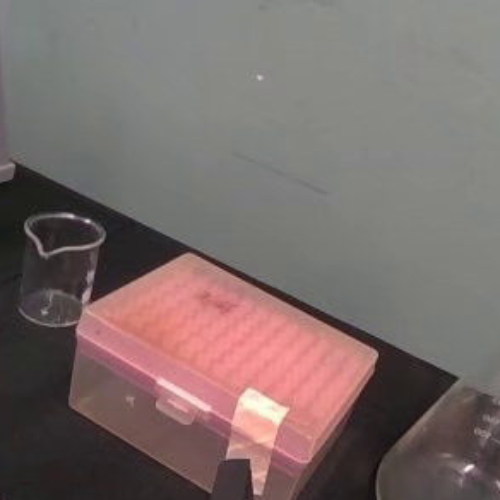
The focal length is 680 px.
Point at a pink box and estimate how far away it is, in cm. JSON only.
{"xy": [221, 372], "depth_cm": 28.6}
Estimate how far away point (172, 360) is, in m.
0.278
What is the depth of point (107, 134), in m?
0.777
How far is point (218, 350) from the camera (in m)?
0.298
